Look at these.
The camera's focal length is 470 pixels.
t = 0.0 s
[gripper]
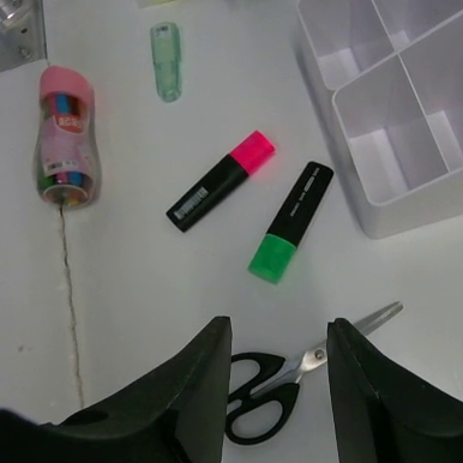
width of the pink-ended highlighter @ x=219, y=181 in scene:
25 mm.
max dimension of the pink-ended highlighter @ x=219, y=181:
105 mm.
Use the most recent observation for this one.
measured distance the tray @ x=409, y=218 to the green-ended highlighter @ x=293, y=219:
89 mm.
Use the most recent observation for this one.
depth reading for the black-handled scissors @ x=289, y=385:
339 mm.
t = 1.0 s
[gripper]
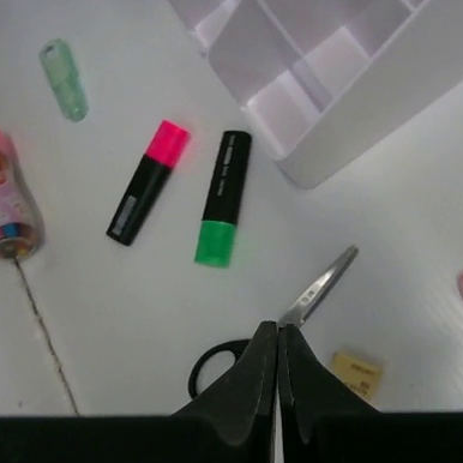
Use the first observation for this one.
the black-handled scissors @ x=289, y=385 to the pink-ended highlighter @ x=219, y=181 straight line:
172 mm.
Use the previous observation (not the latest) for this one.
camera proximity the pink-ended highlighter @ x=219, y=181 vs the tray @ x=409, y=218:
The tray.
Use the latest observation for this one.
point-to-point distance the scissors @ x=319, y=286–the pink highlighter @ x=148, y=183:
159 mm.
